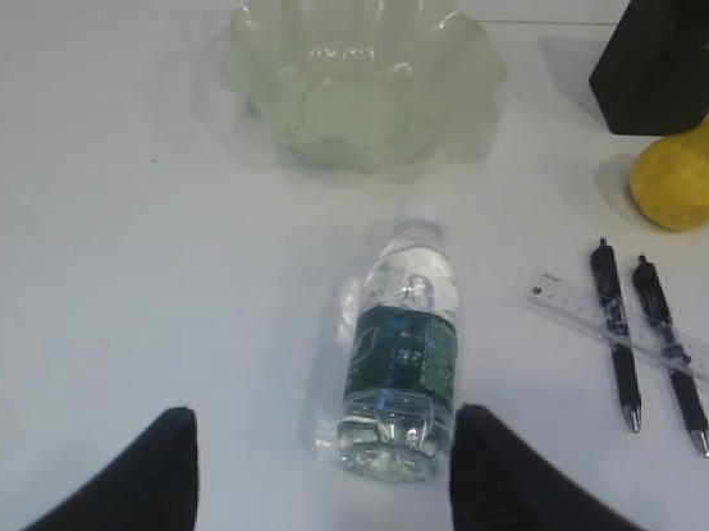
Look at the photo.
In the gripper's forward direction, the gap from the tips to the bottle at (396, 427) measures 16.8 cm.
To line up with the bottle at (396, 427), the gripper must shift right.
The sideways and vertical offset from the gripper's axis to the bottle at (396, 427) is 3.8 cm right and 10.6 cm down.
